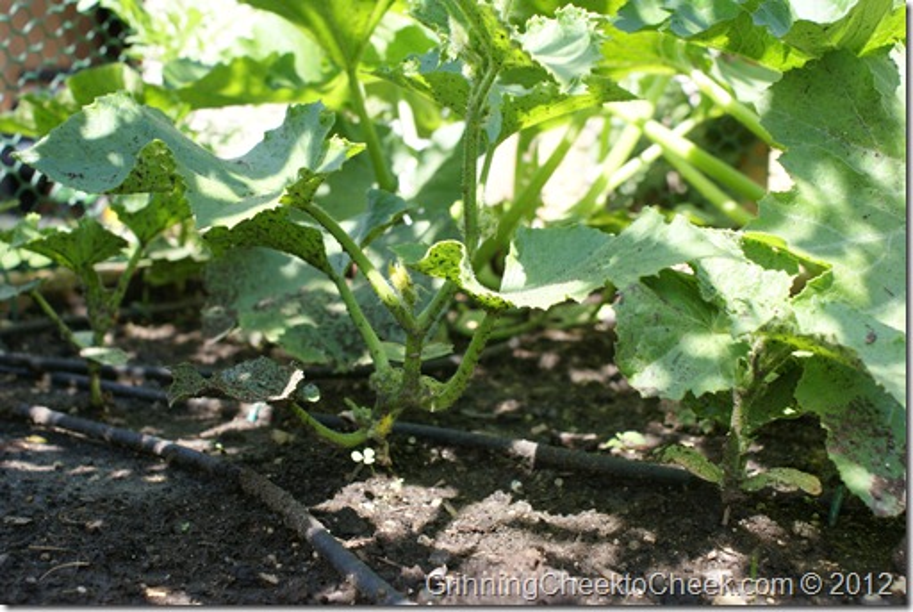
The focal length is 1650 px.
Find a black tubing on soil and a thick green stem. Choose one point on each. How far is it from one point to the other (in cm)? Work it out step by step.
Black tubing on soil: pixel (469, 438), depth ~ 132.3 cm
Thick green stem: pixel (473, 157), depth ~ 115.0 cm
Gap in the image plane ~ 20.9 cm
Depth gap = 132.3 - 115.0 = 17.3 cm
Distance = sqrt(gap in the image plane**2 + depth gap**2) = sqrt(20.9**2 + 17.3**2) = 27.1 cm
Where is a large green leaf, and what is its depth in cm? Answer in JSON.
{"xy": [846, 202], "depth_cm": 115.8}
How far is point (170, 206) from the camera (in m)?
1.420
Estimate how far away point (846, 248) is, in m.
1.140
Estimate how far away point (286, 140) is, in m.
1.175
